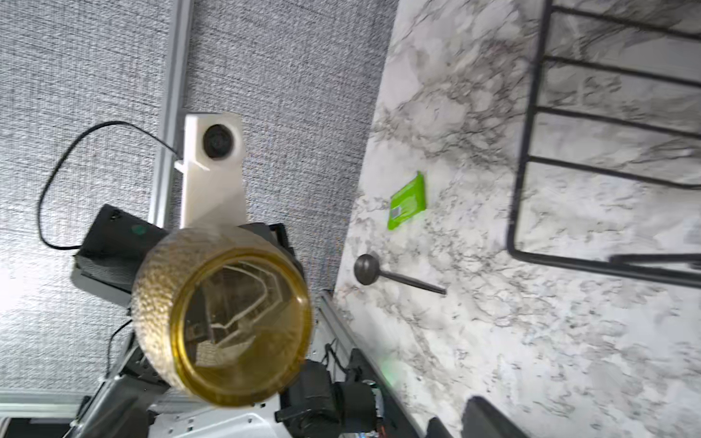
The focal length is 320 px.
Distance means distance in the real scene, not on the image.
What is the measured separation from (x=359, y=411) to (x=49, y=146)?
673 mm

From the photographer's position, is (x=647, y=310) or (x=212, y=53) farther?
(x=212, y=53)

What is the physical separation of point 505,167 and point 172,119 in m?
0.551

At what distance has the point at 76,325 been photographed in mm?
573

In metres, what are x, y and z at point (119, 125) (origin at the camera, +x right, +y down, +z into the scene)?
(-0.433, -0.165, 0.550)

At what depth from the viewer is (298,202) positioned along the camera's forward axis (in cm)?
71.2

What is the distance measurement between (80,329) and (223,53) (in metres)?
0.598

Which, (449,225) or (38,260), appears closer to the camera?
(449,225)

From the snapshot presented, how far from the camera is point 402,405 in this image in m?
0.432

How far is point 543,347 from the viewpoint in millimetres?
289

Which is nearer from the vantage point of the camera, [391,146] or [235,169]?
[235,169]

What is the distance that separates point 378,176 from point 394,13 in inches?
13.99

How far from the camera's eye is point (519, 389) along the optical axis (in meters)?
0.300

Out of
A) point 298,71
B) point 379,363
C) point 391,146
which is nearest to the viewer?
point 379,363

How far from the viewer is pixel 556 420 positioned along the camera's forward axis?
26.9 centimetres

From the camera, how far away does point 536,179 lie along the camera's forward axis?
324 millimetres

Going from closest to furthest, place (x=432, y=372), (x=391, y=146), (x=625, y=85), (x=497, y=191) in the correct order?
(x=625, y=85) → (x=497, y=191) → (x=432, y=372) → (x=391, y=146)

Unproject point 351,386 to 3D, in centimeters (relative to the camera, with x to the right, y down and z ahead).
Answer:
(-0.2, 22.1, 44.9)

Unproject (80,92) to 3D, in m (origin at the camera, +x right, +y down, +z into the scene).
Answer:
(-0.485, -0.214, 0.519)

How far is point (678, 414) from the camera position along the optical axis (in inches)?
8.47

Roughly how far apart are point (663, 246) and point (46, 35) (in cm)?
81.8

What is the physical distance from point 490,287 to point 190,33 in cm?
62.6

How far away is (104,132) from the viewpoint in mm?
542
